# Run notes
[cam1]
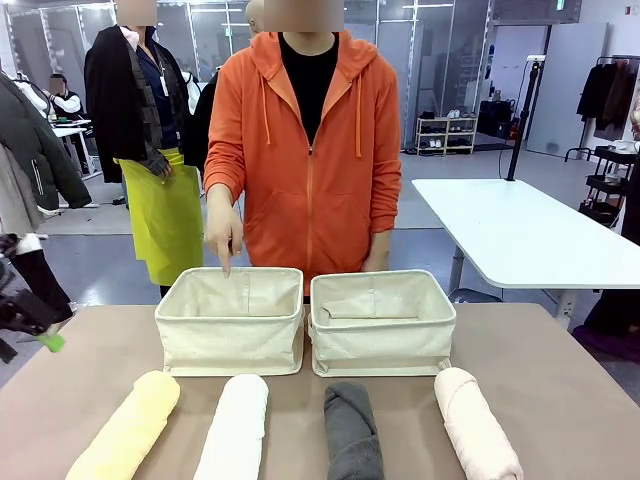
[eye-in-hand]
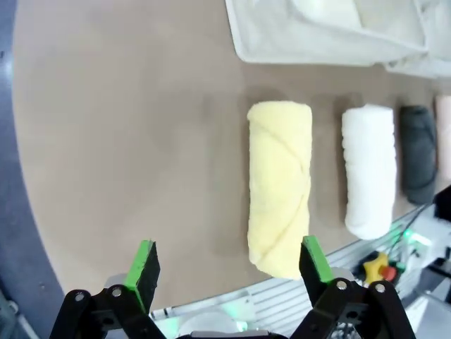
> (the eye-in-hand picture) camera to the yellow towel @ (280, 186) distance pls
29 centimeters
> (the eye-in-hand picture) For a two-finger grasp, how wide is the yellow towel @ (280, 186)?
7 centimeters
